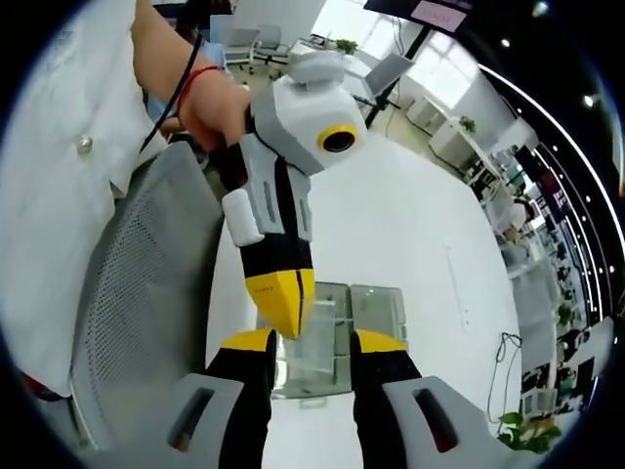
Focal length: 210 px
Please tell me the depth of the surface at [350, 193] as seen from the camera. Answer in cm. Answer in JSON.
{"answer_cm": 47.5}

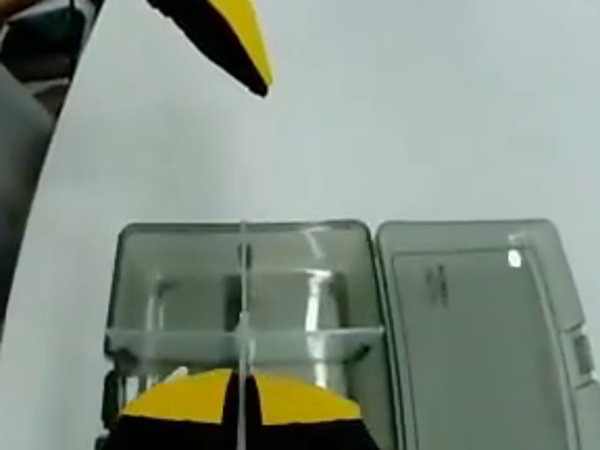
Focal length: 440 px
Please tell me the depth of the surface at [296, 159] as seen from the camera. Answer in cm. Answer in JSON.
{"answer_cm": 28.2}

